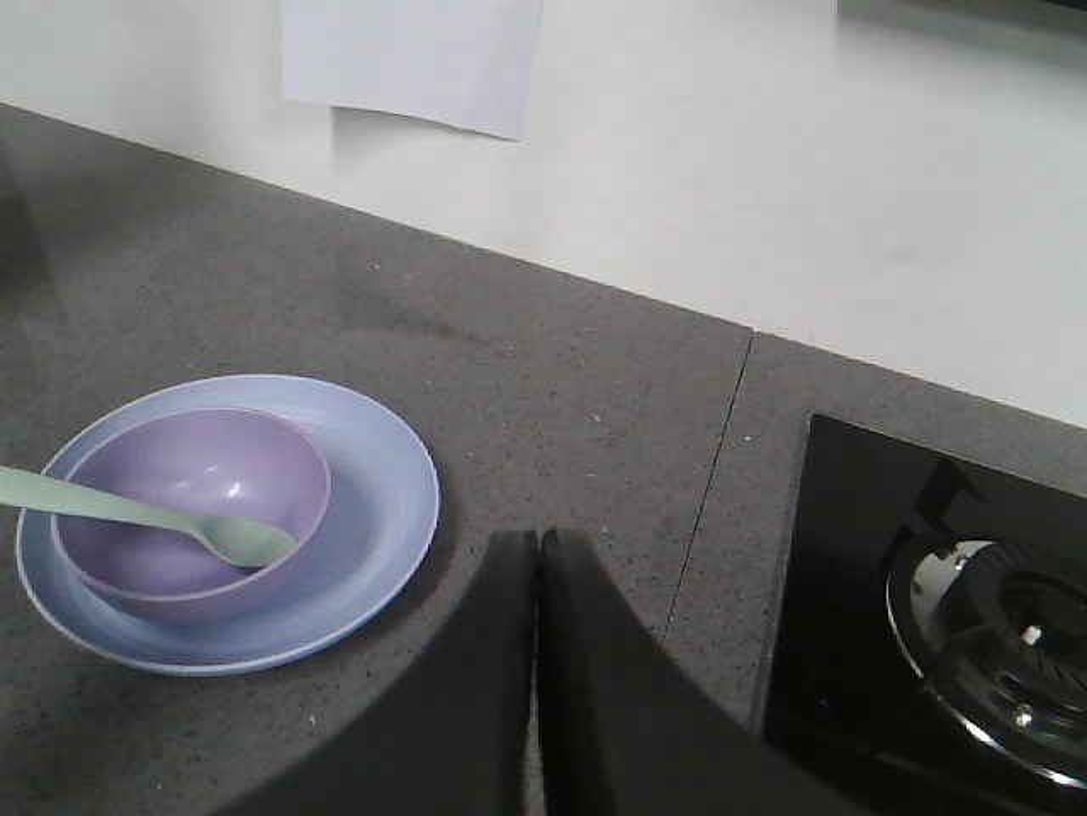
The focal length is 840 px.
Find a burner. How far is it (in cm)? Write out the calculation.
Location: (987, 612)
Endpoints: (985, 539), (985, 742)
Apparent span = 742 - 539 = 203 px
Real span ≈ 11.8 cm
Depth = focal length × real span / apparent span = 840 × 11.8 / 203 = 48.8 cm
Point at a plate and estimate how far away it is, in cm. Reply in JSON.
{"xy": [371, 539], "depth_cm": 48.5}
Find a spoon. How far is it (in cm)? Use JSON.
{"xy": [247, 543], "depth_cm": 45.2}
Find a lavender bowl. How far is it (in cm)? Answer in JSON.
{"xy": [206, 459], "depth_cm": 48.1}
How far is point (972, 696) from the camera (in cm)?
43.7
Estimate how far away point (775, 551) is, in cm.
52.2
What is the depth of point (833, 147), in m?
0.617
